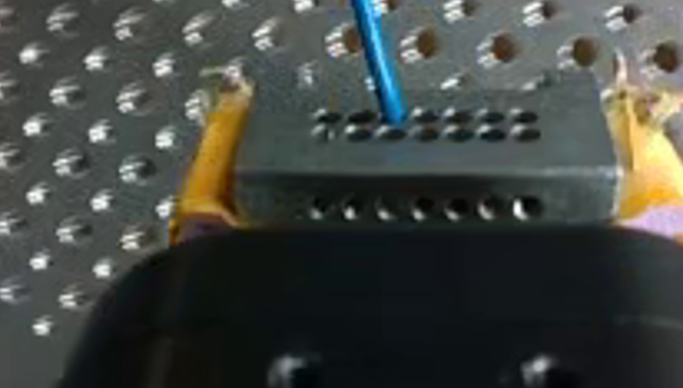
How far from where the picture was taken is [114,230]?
28.7 cm

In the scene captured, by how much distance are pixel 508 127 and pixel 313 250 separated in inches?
1.62

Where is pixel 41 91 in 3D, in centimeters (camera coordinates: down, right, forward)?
(-2.9, -8.4, 28.5)

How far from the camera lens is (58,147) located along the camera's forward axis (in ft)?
0.942

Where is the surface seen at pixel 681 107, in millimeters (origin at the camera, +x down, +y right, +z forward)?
(-21, 83, 241)

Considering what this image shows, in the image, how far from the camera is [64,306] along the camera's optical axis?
11.68 inches

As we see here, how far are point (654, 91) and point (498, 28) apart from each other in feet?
0.136

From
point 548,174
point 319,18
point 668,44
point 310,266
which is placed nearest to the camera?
point 310,266

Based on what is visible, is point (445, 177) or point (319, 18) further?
point (319, 18)

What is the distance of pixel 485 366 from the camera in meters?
0.076

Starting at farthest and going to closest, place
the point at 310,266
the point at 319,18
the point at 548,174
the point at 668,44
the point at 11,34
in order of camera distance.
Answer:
the point at 11,34, the point at 319,18, the point at 668,44, the point at 548,174, the point at 310,266

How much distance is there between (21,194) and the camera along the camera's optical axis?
11.55 inches

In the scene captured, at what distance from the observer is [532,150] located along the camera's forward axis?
0.383 feet

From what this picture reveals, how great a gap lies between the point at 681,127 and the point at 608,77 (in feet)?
0.071

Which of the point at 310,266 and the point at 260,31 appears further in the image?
the point at 260,31

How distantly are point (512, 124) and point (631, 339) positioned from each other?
5.0cm

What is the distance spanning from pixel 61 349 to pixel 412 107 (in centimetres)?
20.4

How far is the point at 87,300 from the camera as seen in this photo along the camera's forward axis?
0.296 m

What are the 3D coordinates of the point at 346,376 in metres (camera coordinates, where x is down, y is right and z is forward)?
(0.014, 0.000, 0.076)

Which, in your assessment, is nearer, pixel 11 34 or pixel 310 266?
pixel 310 266

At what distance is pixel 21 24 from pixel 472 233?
0.222m

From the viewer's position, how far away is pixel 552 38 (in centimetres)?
24.6

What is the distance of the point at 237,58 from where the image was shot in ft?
0.880
